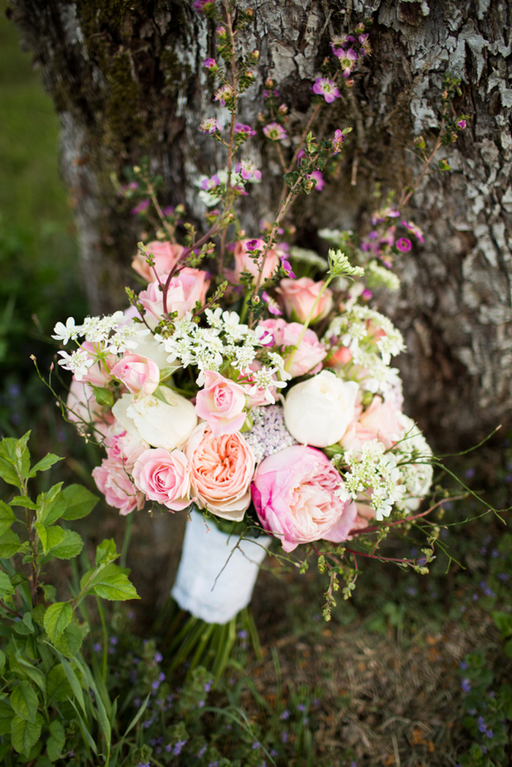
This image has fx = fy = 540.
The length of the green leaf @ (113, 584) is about 4.9 centimetres.
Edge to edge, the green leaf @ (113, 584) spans 2.8 centimetres.
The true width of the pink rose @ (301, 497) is 9.3 centimetres.
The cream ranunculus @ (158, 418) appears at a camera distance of 43.2 centimetres.
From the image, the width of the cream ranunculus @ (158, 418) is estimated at 6.9 centimetres.
